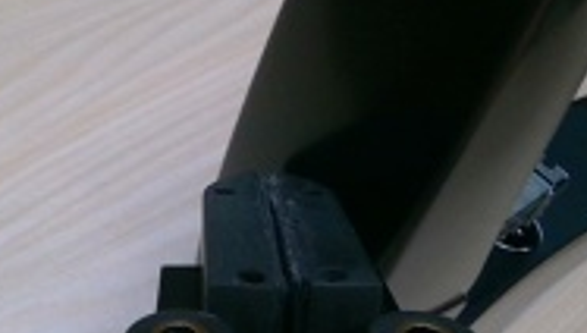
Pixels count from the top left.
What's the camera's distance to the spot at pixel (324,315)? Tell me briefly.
I'd estimate 8.2 cm.
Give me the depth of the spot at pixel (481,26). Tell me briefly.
Looks like 9.6 cm.
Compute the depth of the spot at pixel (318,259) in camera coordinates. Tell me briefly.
The spot at pixel (318,259) sits about 8.9 cm away.
